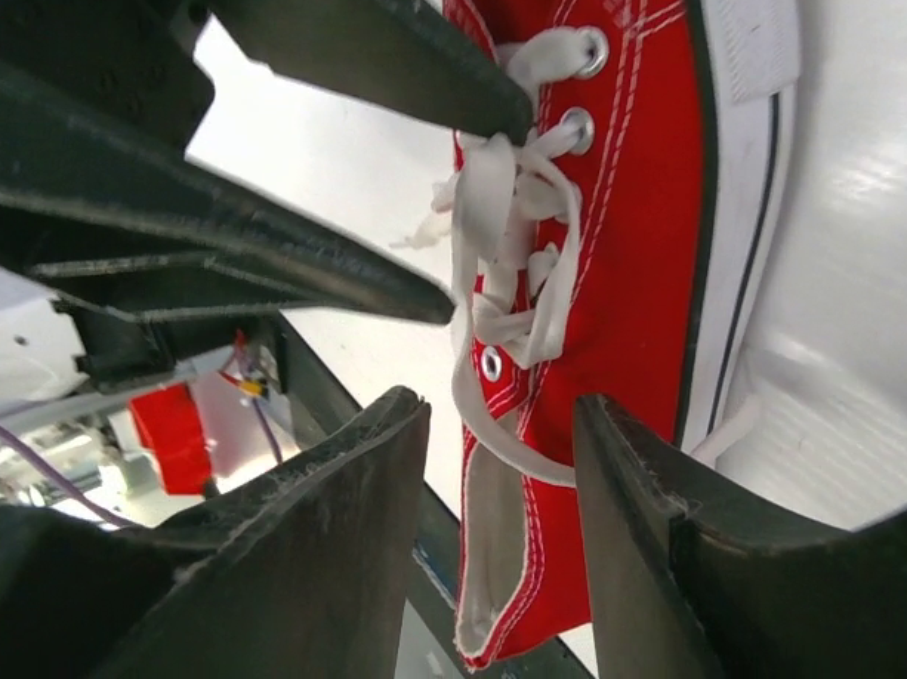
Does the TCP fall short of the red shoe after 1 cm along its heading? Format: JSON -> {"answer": true}
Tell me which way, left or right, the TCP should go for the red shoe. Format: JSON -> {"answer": "right"}
